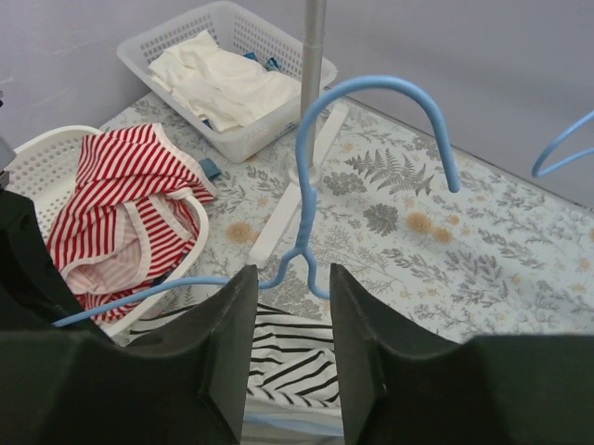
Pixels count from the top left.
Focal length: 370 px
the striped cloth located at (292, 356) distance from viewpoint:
18.7 inches
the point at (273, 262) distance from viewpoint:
21.6 inches
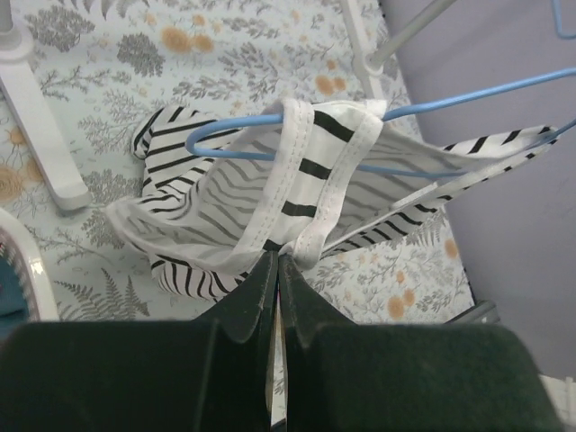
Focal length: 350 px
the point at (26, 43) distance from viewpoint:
14.0 inches
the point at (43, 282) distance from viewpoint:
10.6 inches
